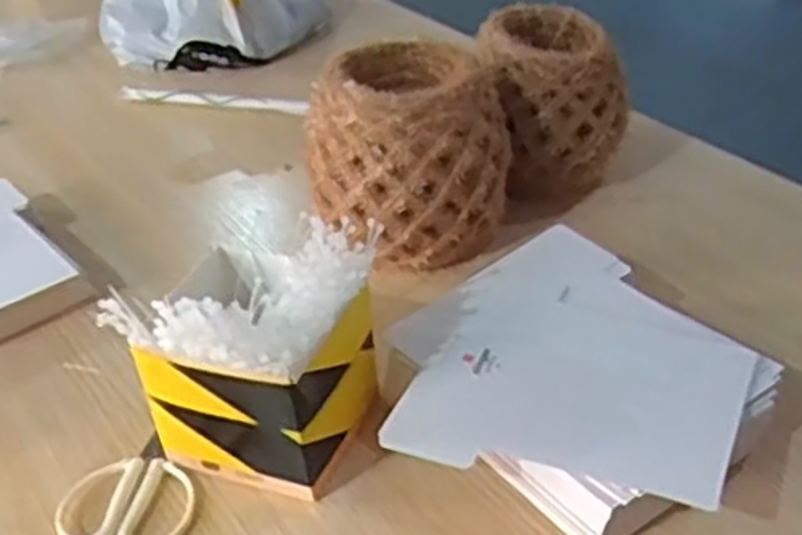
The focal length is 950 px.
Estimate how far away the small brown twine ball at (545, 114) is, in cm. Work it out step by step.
Edges: (552, 4), (552, 202)
Actual size ~ 16.6 cm
Size in pixels = 202 - 4 = 198 px
Depth = focal length * actual size / size in pixels = 950 * 16.6 / 198 = 79.6 cm
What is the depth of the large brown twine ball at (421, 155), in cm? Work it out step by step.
Edges: (408, 39), (408, 272)
Actual size ~ 17.7 cm
Size in pixels = 272 - 39 = 233 px
Depth = focal length * actual size / size in pixels = 950 * 17.7 / 233 = 72.2 cm
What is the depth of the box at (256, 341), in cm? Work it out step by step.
Edges: (96, 321), (373, 321)
Actual size ~ 16.3 cm
Size in pixels = 373 - 96 = 277 px
Depth = focal length * actual size / size in pixels = 950 * 16.3 / 277 = 55.9 cm
